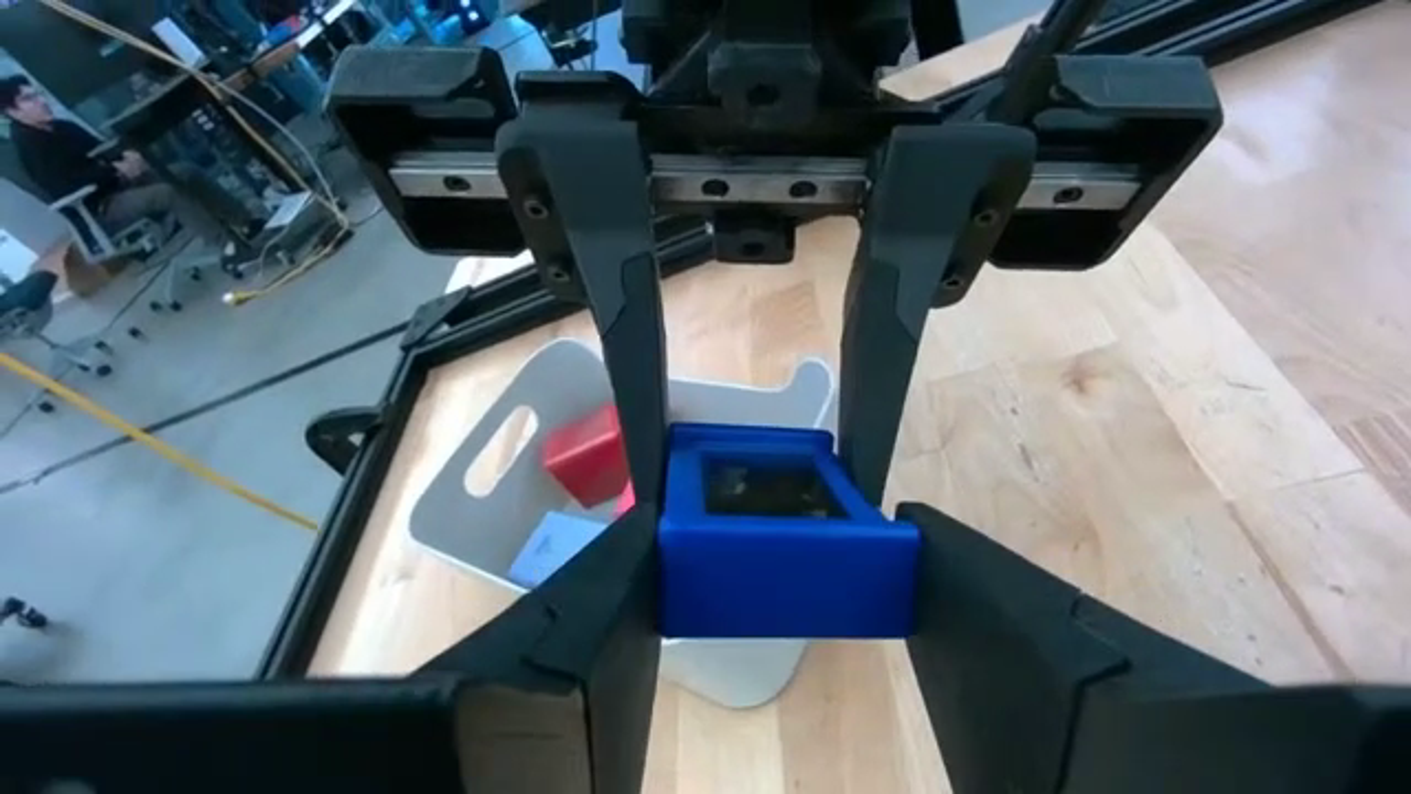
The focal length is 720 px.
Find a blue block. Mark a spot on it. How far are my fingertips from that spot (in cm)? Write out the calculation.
Where the fingertips would meet: at (777, 529), depth: about 11.0 cm
Blue block: at (785, 565), depth: about 9.4 cm
Ahead = object depth - fingertip depth = 9.4 - 11.0 = -1.6 cm
Right of the fingertips: about 0.0 cm
Down from the fingertips: about 0.2 cm
Distance = sqrt(ahead^2 + right^2 + down^2) = sqrt((-1.6)^2 + 0.0^2 + 0.2^2) = 1.6 cm
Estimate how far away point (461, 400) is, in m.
0.57
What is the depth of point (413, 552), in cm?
46.7
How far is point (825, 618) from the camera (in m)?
0.10
